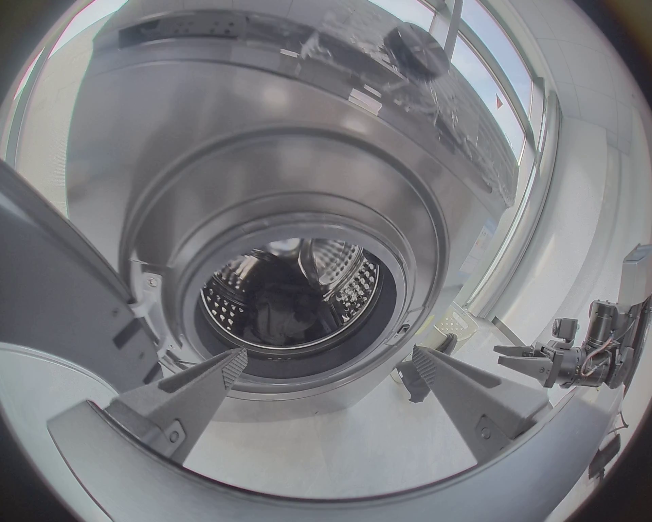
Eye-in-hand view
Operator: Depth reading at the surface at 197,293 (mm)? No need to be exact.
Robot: about 154 millimetres
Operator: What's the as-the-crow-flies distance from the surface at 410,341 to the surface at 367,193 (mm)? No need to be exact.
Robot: about 325 millimetres
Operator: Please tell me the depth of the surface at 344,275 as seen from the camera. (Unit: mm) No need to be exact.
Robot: about 594 millimetres
